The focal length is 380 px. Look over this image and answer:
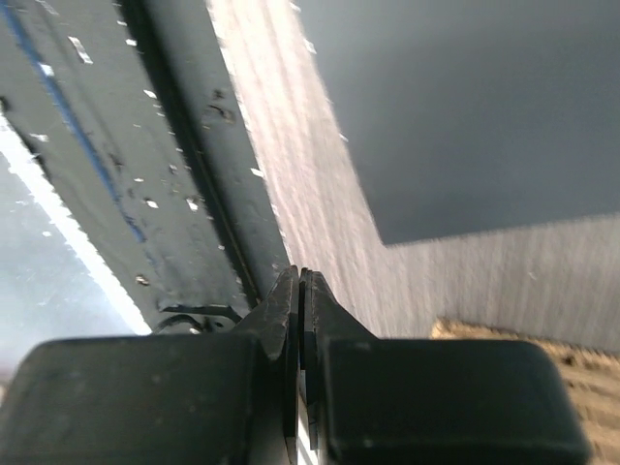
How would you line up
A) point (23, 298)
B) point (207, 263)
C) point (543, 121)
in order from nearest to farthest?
point (543, 121) < point (207, 263) < point (23, 298)

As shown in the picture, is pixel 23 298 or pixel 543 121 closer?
pixel 543 121

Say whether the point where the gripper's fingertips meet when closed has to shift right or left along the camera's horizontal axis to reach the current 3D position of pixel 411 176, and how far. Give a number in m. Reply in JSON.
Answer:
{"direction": "right", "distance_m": 0.037}

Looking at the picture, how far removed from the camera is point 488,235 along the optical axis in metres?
0.187

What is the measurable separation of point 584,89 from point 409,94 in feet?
0.149

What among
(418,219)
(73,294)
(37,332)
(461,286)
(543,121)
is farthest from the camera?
(37,332)

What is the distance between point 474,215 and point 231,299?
0.628 feet

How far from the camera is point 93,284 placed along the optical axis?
0.308 metres

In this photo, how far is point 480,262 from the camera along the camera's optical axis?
0.649 feet

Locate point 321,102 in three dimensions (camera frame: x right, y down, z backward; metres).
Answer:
(0.004, -0.057, -0.167)

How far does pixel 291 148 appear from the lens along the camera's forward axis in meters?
0.185

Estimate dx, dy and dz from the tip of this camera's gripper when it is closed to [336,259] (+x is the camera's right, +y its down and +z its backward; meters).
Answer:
(0.018, -0.002, -0.074)

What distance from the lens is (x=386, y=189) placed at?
0.440 ft

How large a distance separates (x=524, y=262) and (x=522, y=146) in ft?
0.322

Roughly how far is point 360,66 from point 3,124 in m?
0.222

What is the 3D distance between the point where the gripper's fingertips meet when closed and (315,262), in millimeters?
81

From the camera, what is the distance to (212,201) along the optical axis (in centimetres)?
22.8

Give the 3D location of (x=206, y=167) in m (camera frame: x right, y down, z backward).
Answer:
(-0.060, -0.037, -0.216)

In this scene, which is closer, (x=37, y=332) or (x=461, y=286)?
(x=461, y=286)

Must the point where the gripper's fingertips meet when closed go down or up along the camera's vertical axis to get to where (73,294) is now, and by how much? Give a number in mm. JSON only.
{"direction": "down", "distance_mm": 37}

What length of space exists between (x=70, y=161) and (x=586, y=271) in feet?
0.950

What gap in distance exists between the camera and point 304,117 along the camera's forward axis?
173mm

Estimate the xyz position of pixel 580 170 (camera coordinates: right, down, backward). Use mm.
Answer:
(81, -18, -113)

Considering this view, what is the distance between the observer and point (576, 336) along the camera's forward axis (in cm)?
21.3

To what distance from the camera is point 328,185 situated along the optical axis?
0.633 feet

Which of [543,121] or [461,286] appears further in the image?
[461,286]

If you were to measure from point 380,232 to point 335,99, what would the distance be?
53mm
